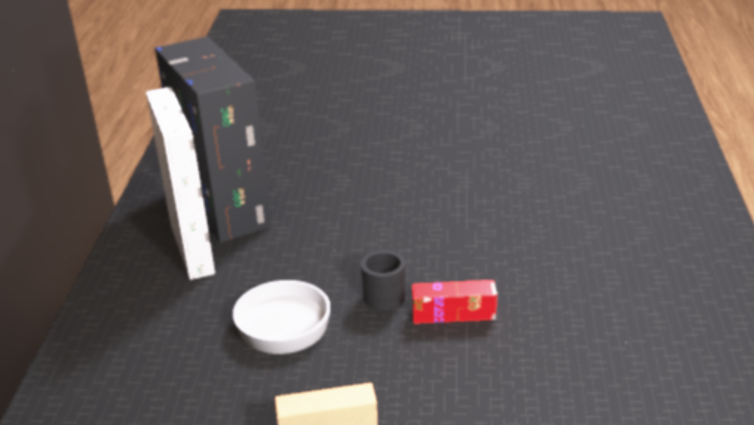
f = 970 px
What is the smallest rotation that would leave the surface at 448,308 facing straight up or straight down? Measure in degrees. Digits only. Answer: 90
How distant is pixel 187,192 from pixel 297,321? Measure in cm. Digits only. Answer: 17.4
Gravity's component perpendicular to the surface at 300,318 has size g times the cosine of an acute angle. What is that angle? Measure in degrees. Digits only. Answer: 0
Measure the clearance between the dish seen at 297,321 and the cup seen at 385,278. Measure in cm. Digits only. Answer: 4.0
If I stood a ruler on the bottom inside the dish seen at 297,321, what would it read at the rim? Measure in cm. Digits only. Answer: 1.6
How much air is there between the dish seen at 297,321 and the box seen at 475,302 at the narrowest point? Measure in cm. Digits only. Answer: 8.5
